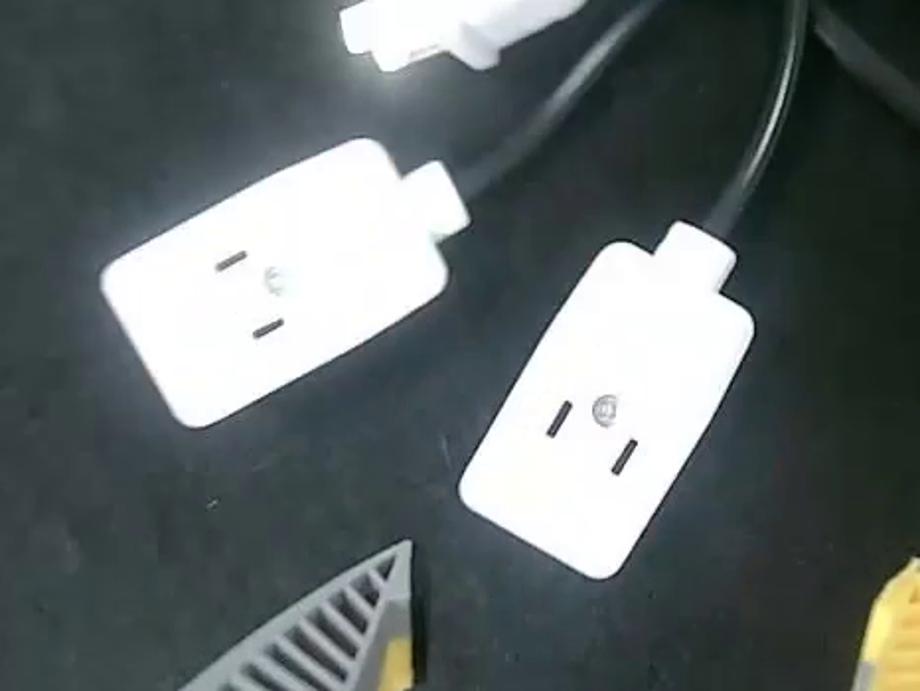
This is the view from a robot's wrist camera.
If the image is cropped to the columns between its right edge and the white corded connector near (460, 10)'s center, is the plug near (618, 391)'s center inside the crop?
yes
Split the photo with one vertical cut so the white corded connector and the plug land in different parts: is the white corded connector in the left or right part?
left
